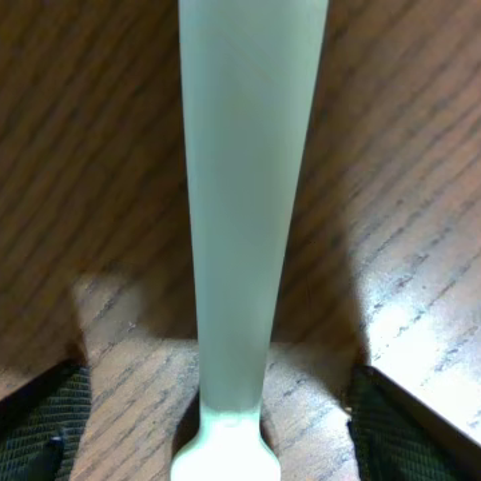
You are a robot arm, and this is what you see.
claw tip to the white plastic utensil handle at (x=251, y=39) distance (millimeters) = 72
